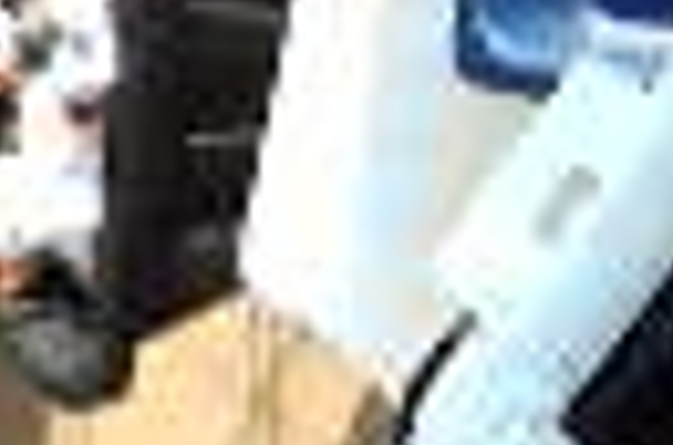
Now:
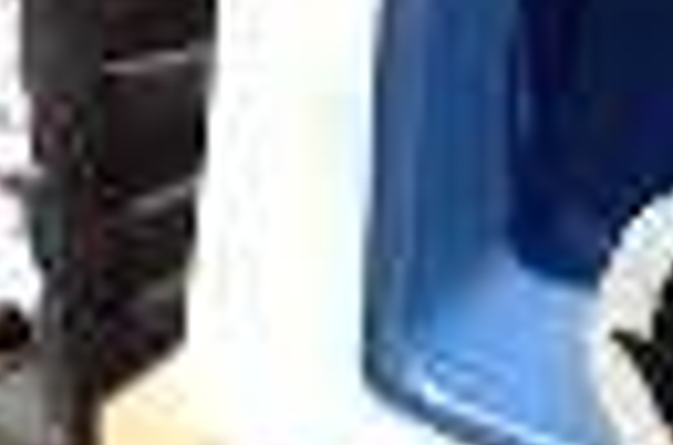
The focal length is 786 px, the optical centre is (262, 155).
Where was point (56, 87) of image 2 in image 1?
[146, 6]
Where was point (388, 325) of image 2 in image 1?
[484, 5]
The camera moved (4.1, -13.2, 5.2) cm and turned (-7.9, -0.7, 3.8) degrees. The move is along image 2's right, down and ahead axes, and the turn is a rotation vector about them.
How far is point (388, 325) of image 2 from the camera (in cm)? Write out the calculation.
In image 1: (484, 5)
Lens distortion: small
Corrected for the turn = (484, 5) rotated by (7.9, 0.7, -3.8) degrees = (489, -127)
Parallax in y = -127 − 325 = -452 px
Pixels from centre = -127 − 155 = -282 px
Depth = (focal length × move down − pixels from centre × move ahead) / parallax = (786 × (-13.2) − (-282) × 5.2) / (-452) = (-10375.2 − (-1466.4)) / (-452) = -8908.8 / (-452) = 19.7 cm
